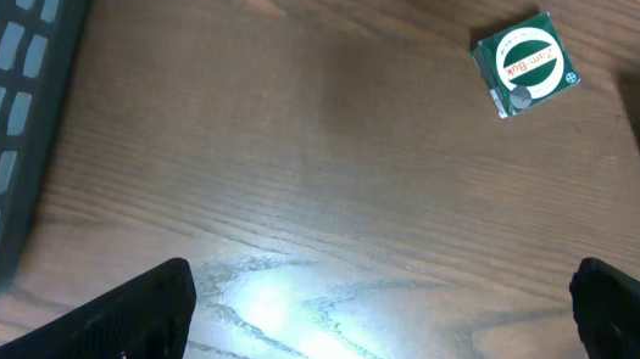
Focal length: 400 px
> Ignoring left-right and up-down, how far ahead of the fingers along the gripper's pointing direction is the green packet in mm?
233 mm
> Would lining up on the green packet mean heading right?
yes
